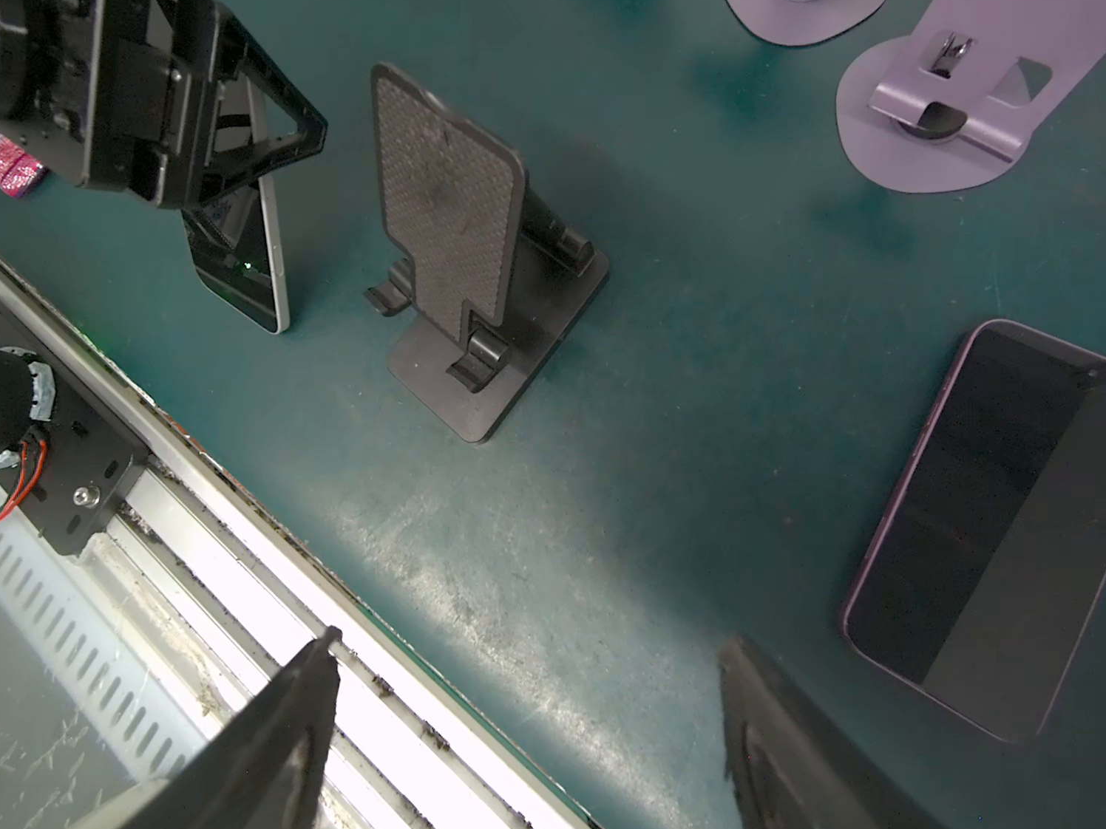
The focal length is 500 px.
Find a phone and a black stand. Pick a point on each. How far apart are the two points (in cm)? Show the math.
Phone: at (988, 558), depth ≈ 19.9 cm
Black stand: at (500, 275), depth ≈ 16.8 cm
Offset in the image plane ≈ 21.8 cm
Depth offset = 19.9 - 16.8 = 3.1 cm
Total distance = √(offset in the image plane² + depth offset²) = √(21.8² + 3.1²) = 22.0 cm
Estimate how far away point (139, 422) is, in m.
0.297
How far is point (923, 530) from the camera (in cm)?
20.6
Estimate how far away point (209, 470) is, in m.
0.288
